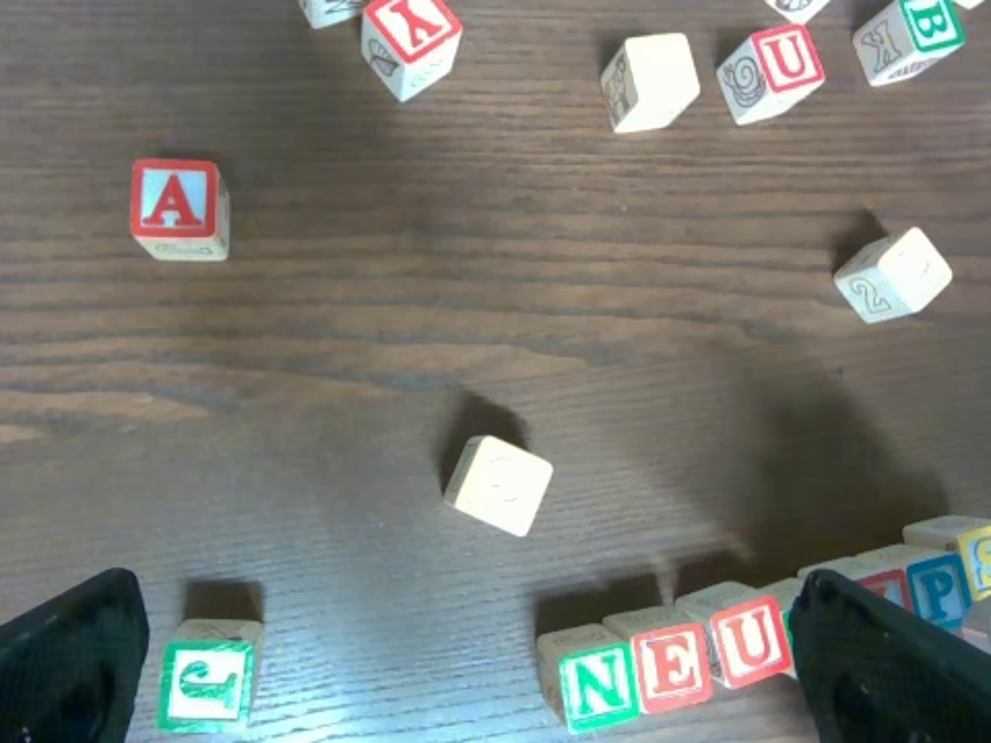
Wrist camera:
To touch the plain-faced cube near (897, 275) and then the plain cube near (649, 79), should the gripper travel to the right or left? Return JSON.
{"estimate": "left"}
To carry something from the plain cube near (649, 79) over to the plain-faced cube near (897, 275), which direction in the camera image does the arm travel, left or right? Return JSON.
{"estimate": "right"}
